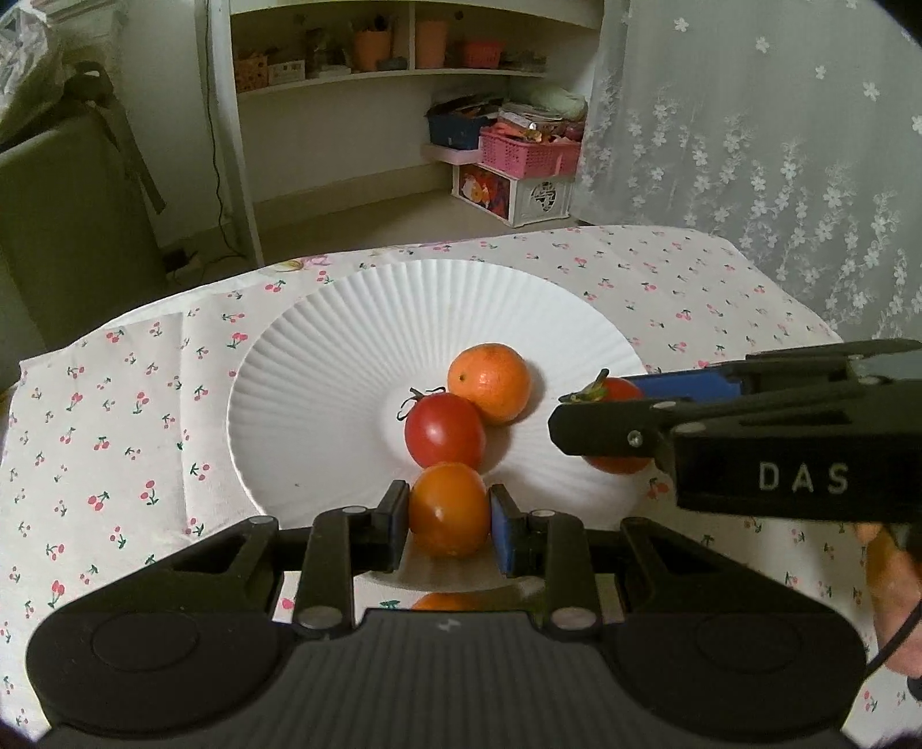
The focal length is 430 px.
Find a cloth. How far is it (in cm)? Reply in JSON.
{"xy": [663, 283], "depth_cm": 35.9}
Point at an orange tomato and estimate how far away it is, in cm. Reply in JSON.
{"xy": [448, 510], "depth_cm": 13.0}
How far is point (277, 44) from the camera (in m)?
0.732
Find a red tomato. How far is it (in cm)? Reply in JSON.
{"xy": [444, 430], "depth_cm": 18.6}
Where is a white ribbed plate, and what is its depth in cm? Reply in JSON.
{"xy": [323, 346], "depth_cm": 23.6}
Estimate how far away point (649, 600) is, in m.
0.061
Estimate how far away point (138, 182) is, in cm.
62.0
